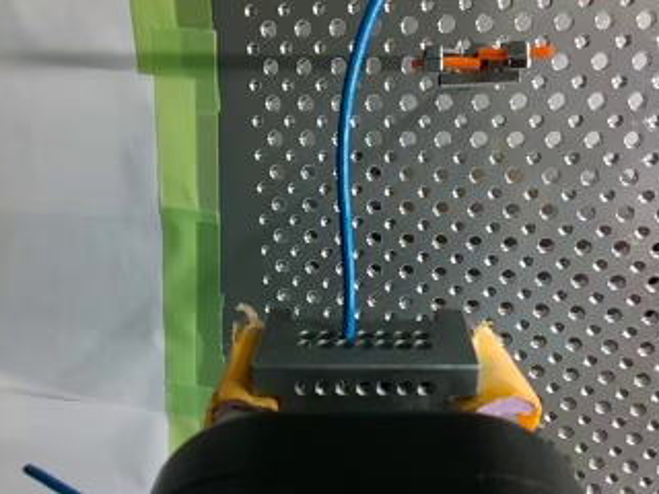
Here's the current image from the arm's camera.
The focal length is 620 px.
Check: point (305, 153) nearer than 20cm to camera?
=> no
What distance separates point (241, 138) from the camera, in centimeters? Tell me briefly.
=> The estimated depth of point (241, 138) from the camera is 38cm.
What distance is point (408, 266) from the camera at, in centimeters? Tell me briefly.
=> From the viewpoint of this photo, point (408, 266) is 38cm away.
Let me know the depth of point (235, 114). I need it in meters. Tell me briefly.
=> From the viewpoint of this photo, point (235, 114) is 0.38m away.
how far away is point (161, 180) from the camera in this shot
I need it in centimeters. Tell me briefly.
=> The distance from the camera to point (161, 180) is 40cm.
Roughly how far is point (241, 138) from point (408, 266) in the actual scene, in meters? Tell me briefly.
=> distance from point (241, 138) to point (408, 266) is roughly 0.13m
